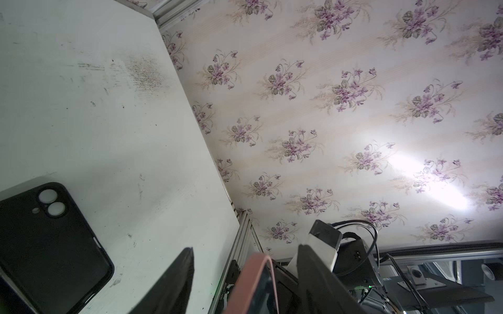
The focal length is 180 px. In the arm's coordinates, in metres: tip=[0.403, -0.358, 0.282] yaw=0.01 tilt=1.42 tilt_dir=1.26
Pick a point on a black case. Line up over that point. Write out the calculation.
Black case: pixel (55, 261)
Going straight down, the gripper lands at: (6, 296)
Error right in the picture ≈ 0.019 m
Error up in the picture ≈ 0.034 m
Picture right, in the arm's axes = (cos(yaw), sin(yaw)) = (cos(0.01), sin(0.01)) = (1.000, 0.010)
Picture up, in the arm's axes = (-sin(yaw), cos(yaw)) = (-0.010, 1.000)
Move = error right × picture right + error up × picture up = 0.019 × (1.000, 0.010) + 0.034 × (-0.010, 1.000) = (0.019, 0.034) m
Target = tip + move = (0.403, -0.358) + (0.019, 0.034) = (0.422, -0.324) m
Distance to move = √(0.019² + 0.034²) = 0.039 m
Already lined up (within 0.02 m)? 0.039 ≥ 0.02, so no
